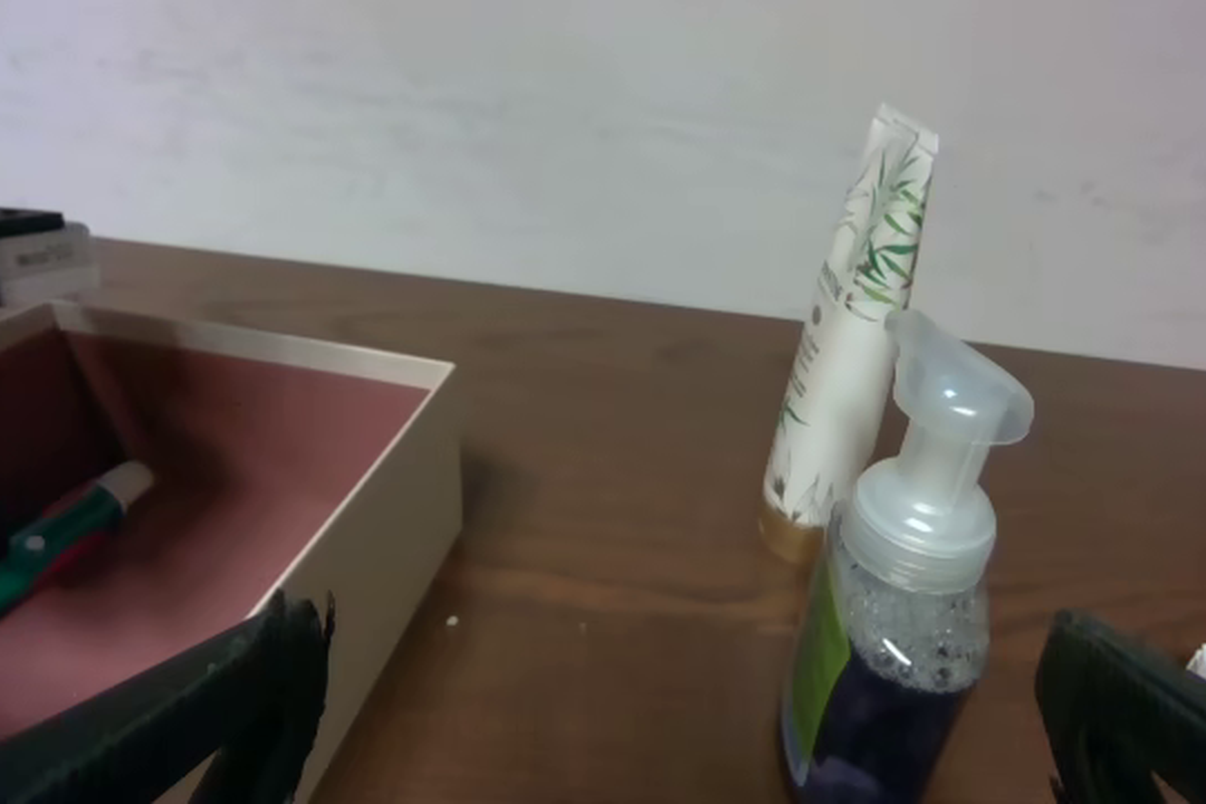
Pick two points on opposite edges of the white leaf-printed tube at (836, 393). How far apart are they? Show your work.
Physical size ≈ 20.3 cm
Edge pixels: (788, 560), (914, 124)
Size in pixels = √((914 − 788)² + (560 − 124)²) = 454 px
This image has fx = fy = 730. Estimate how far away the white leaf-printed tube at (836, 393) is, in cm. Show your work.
Distance = focal length × physical size / size in pixels = 730 × 20.3 / 454 = 32.6 cm
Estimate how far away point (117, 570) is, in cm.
30.5
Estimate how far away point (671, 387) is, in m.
0.50
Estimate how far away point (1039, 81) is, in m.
0.51
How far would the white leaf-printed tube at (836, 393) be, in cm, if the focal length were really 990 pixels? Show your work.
Distance = focal length × physical size / size in pixels = 990 × 20.3 / 454 = 44.3 cm
